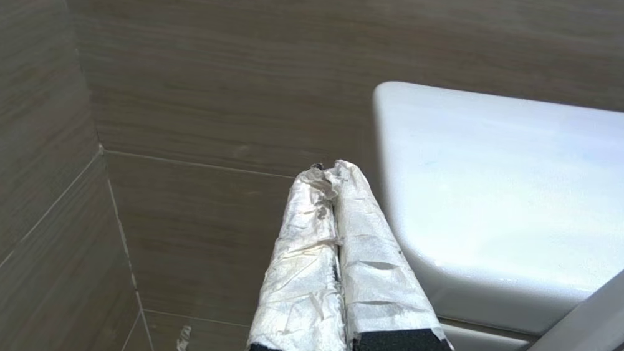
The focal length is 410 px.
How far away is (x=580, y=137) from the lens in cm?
27.9

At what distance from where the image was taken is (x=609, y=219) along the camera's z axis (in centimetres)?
21.0

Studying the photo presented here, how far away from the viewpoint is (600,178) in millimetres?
240

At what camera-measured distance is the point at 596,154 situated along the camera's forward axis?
0.262 meters

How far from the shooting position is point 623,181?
24.1cm
